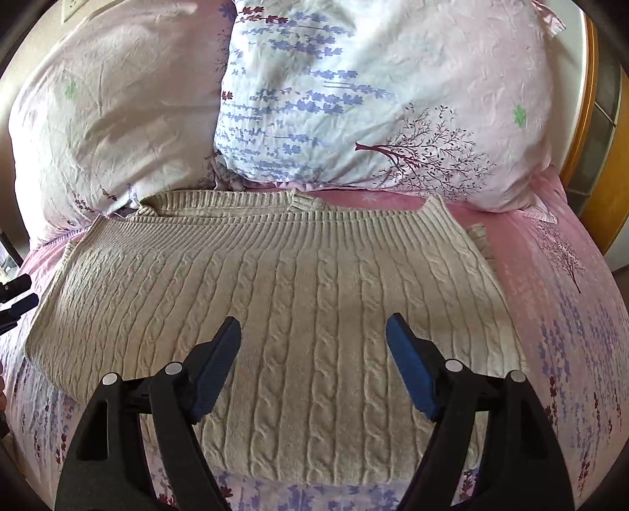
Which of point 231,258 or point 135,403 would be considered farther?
point 231,258

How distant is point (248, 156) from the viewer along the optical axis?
0.220 metres

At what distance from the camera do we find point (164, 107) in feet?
0.599

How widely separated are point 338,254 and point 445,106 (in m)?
0.161

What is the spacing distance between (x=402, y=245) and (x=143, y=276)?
8.40 inches

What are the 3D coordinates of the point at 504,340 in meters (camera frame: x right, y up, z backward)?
(0.124, -0.055, -0.114)

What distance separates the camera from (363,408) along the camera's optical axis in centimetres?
10.6

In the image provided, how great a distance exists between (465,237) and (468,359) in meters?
0.098

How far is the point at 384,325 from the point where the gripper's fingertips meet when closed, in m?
0.040

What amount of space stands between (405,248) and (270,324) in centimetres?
11.8

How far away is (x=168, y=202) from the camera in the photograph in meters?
0.241

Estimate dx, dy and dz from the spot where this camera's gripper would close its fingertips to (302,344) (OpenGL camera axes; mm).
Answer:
(-8, -13, 0)

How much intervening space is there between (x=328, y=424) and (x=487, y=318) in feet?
0.385

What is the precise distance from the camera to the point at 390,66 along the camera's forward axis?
0.147 metres

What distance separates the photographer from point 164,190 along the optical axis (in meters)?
0.232

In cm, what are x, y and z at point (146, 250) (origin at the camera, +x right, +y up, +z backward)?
(-15.5, 0.4, -18.6)

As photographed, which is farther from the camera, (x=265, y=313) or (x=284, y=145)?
(x=284, y=145)

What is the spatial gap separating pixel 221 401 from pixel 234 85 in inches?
9.64

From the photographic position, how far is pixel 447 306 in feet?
0.448

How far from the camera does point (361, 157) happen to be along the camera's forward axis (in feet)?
0.676

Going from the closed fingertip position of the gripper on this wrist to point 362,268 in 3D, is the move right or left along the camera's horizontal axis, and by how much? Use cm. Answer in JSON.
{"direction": "right", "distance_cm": 3.2}

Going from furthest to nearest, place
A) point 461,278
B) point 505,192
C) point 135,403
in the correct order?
point 505,192, point 461,278, point 135,403

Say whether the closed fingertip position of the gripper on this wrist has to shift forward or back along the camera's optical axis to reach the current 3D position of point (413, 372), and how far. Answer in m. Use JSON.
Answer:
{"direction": "back", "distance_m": 0.053}

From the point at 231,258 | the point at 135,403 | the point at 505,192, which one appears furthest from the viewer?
the point at 505,192

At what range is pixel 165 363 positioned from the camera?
116 millimetres

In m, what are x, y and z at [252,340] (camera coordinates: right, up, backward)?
(-0.035, -0.049, -0.131)

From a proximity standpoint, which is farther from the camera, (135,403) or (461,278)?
(461,278)
